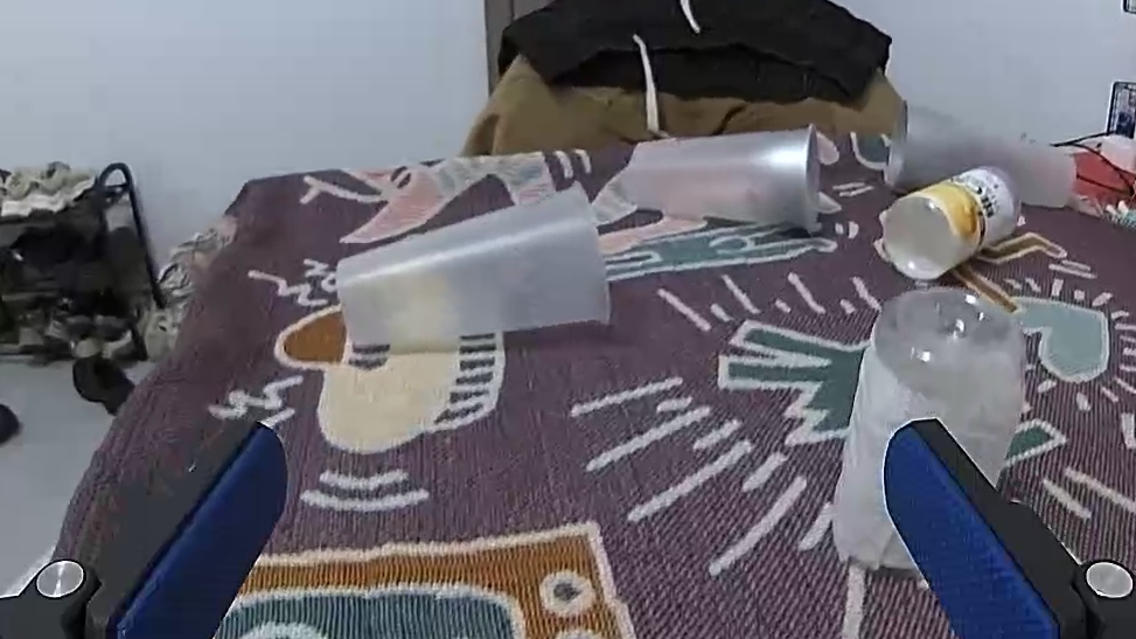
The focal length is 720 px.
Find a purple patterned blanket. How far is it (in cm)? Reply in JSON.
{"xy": [551, 632], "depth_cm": 22.8}
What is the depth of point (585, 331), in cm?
43.2
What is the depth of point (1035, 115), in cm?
111.3
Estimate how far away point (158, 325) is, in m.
1.680
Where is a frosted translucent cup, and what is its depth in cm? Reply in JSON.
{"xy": [513, 269], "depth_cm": 40.0}
